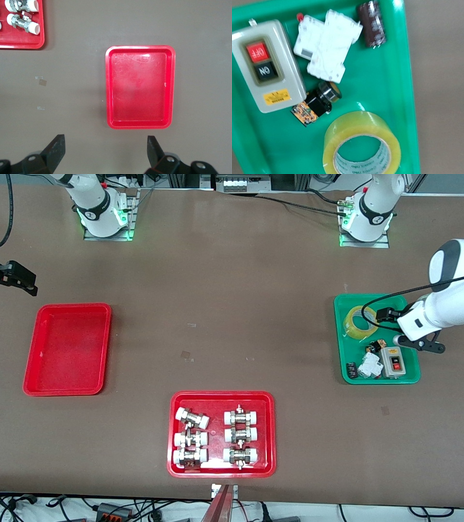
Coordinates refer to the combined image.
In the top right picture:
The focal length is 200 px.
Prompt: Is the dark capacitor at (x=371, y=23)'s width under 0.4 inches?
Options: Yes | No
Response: No

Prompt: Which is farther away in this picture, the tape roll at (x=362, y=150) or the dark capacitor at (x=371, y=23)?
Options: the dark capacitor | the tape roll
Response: the tape roll

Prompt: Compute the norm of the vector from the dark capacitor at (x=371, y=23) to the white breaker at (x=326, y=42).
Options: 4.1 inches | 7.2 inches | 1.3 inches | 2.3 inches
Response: 2.3 inches

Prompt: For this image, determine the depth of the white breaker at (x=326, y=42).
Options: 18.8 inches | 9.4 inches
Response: 9.4 inches

